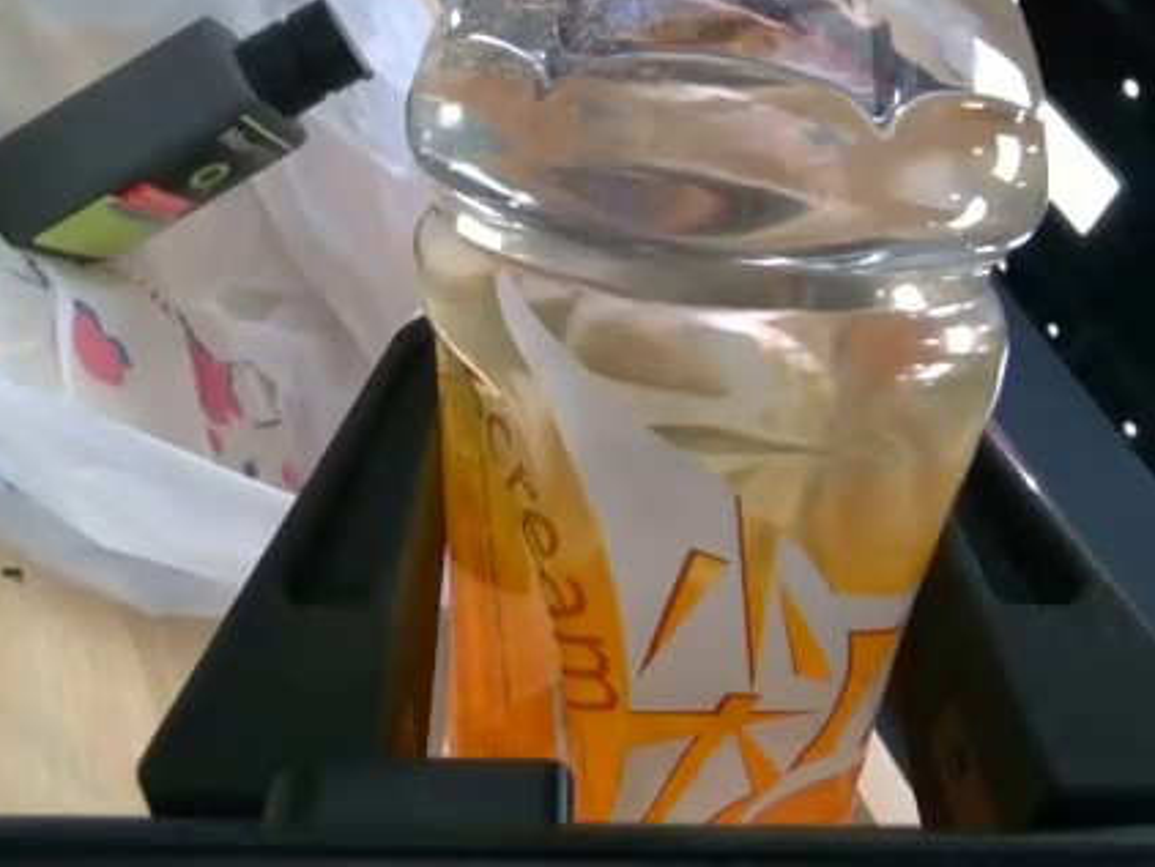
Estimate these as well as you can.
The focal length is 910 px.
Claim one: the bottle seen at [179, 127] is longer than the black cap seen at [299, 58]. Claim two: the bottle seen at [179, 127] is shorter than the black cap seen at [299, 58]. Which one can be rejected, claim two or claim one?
claim two
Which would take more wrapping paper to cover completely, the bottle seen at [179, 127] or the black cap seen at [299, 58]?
the bottle
